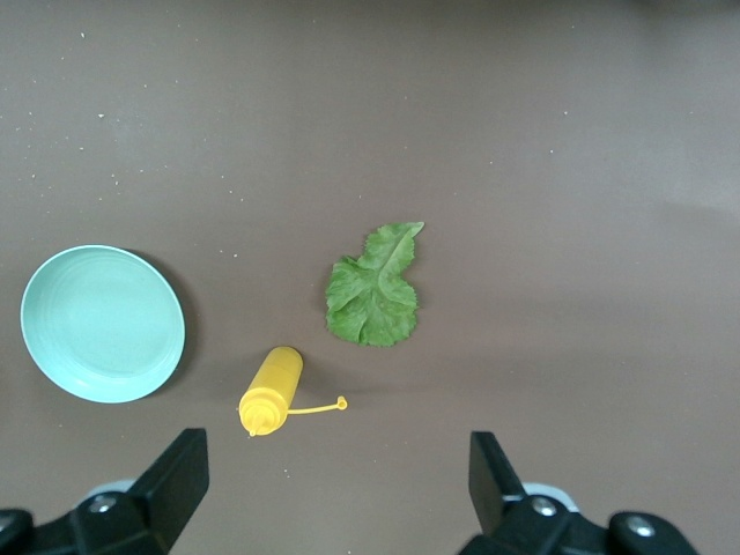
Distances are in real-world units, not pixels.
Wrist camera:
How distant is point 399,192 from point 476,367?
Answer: About 24.3 centimetres.
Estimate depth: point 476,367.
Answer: About 57.5 centimetres.
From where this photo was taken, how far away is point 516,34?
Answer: About 50.6 centimetres.
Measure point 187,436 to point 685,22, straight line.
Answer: About 64.8 centimetres.
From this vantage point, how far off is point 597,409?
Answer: About 58.5 centimetres.
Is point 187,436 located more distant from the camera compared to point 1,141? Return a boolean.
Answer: False
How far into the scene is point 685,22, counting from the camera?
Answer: About 50.4 centimetres.
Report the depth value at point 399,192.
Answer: About 53.7 centimetres.
